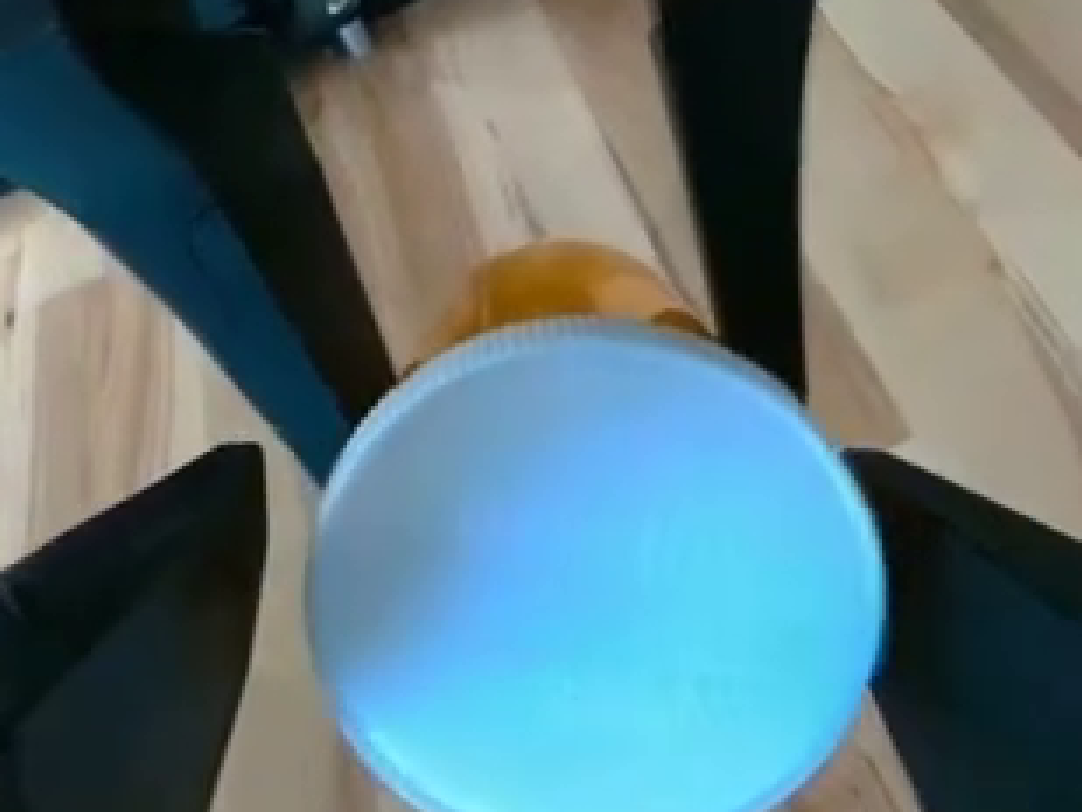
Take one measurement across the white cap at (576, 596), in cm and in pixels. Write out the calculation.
Physical span ~ 4.4 cm
Endpoints: (395, 794), (776, 378)
Span in the image = sqrt((776 - 395)**2 + (794 - 378)**2) = 564 px
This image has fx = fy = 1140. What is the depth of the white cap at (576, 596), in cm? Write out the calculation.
Distance from the camera = focal length * physical span / span in the image = 1140 * 4.4 / 564 = 8.9 cm
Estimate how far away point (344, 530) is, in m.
0.087
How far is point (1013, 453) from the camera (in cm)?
30.1
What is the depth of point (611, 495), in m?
0.086
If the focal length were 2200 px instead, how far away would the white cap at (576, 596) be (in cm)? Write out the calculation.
Distance from the camera = focal length * physical span / span in the image = 2200 * 4.4 / 564 = 17.2 cm
